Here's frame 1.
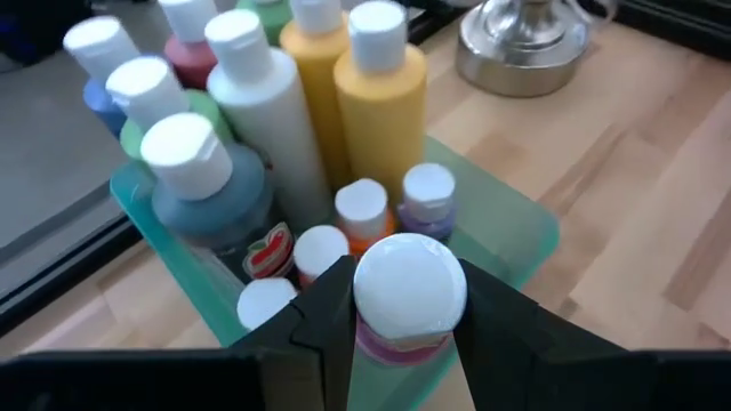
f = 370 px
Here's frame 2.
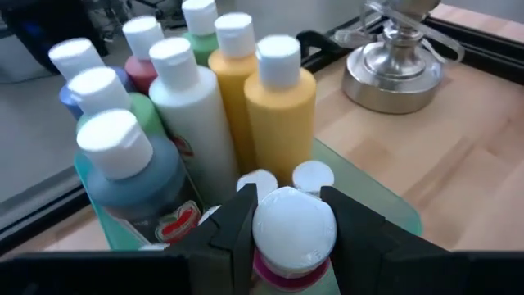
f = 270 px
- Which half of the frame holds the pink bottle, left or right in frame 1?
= left
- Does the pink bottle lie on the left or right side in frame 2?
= left
